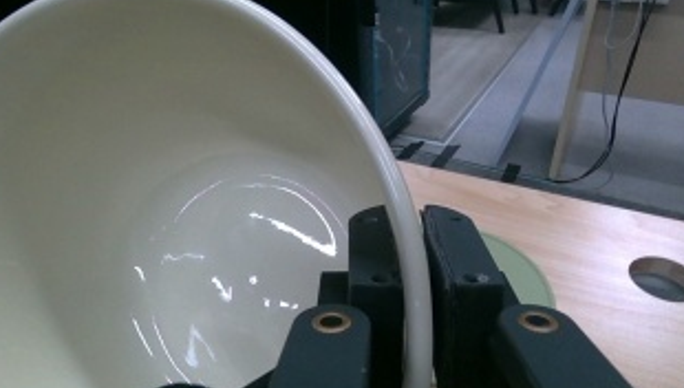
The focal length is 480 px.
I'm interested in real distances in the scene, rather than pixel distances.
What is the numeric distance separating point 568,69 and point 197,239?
8.427 ft

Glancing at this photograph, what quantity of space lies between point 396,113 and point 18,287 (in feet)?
5.775

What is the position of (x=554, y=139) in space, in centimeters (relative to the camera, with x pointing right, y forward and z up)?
(82.3, 181.6, 20.8)

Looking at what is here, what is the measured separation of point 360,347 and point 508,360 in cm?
2.0

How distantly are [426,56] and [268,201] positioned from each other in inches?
76.11

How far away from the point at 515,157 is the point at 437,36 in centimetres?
159.0

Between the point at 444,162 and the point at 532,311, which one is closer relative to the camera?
the point at 532,311

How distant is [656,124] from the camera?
1.923m

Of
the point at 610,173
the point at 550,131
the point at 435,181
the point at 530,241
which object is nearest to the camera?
the point at 530,241

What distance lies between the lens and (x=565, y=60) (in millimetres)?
2469

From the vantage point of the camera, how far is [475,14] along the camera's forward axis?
3.448 meters

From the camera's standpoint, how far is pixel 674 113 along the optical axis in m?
1.998

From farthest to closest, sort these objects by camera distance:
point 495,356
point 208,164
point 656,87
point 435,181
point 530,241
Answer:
1. point 656,87
2. point 435,181
3. point 530,241
4. point 208,164
5. point 495,356

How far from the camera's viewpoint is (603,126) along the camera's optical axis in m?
1.656

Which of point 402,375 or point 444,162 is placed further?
point 444,162

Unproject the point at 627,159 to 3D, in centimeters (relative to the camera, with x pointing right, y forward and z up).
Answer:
(105.6, 171.7, 12.7)

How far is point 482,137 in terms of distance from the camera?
6.278 feet

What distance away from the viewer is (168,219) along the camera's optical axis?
163mm

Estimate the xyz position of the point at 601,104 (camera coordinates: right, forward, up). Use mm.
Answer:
(881, 1592, 303)

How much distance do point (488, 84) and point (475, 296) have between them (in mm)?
2470

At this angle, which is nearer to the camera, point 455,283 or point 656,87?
point 455,283

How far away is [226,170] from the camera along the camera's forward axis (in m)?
0.157

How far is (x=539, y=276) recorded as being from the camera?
1.143ft
